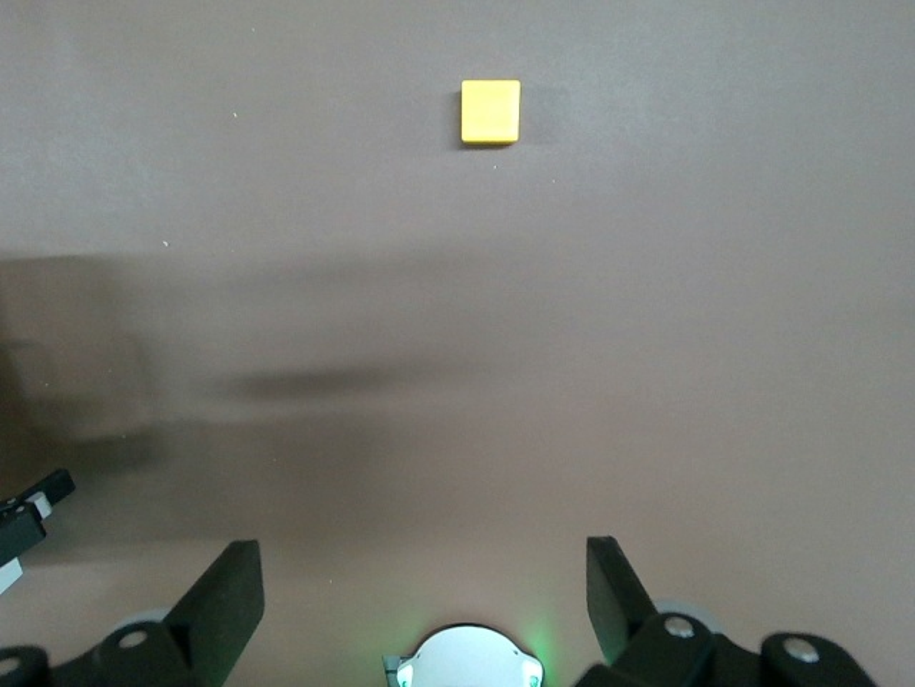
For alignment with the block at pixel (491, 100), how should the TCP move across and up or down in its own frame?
Right by 40 millimetres, up by 235 millimetres.
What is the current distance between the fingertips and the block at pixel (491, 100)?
421 millimetres.
